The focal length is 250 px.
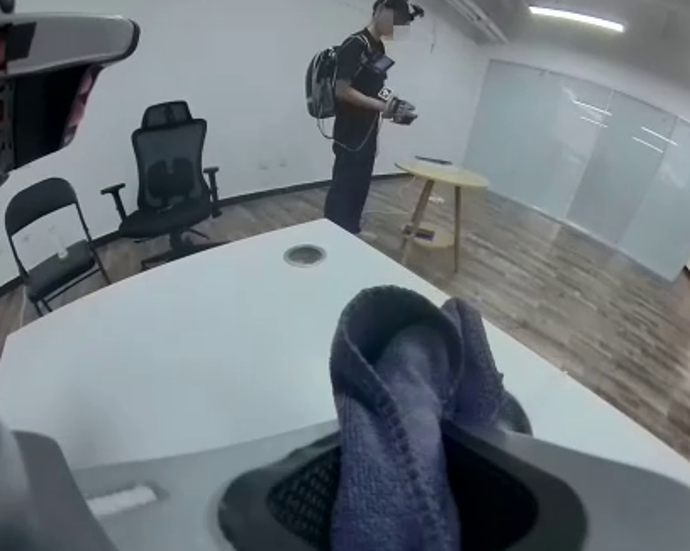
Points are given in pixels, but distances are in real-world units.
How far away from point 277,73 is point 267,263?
2502 millimetres

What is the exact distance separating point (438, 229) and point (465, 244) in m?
0.539

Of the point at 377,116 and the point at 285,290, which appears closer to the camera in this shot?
the point at 285,290

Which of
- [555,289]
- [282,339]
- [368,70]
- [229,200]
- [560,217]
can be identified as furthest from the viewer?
[560,217]

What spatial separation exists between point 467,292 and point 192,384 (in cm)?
156.0

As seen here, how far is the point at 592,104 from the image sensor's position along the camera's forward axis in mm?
2212

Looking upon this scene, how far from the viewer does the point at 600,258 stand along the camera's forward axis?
2.172 m

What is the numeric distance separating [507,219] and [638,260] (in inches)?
90.35

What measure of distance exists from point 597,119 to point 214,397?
470.5 centimetres

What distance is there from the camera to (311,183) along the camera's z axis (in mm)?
2914

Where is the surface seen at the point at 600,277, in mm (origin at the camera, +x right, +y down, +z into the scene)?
(2510, -33, 1778)

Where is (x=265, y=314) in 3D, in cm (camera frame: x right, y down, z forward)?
(-9.3, 4.4, 29.8)

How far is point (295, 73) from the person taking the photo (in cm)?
214.0

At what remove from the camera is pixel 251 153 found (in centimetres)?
236.4

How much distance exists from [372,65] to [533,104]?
3.555 m

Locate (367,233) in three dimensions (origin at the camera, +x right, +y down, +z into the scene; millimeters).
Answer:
(176, -353, 2128)

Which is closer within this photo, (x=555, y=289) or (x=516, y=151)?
(x=555, y=289)

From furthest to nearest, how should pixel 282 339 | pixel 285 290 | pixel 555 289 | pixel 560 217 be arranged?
pixel 560 217, pixel 555 289, pixel 285 290, pixel 282 339

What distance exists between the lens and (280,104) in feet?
7.367

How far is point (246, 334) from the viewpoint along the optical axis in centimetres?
27.3

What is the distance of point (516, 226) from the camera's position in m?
2.579

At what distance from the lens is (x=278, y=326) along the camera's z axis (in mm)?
284

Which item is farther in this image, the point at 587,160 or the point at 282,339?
the point at 587,160
